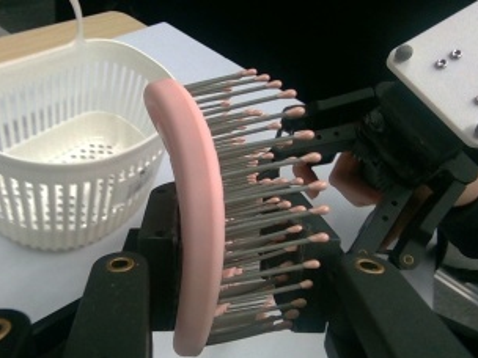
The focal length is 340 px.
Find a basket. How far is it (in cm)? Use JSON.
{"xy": [55, 143], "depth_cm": 30.6}
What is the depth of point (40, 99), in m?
0.271
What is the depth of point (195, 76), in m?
0.489
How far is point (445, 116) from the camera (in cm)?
14.1
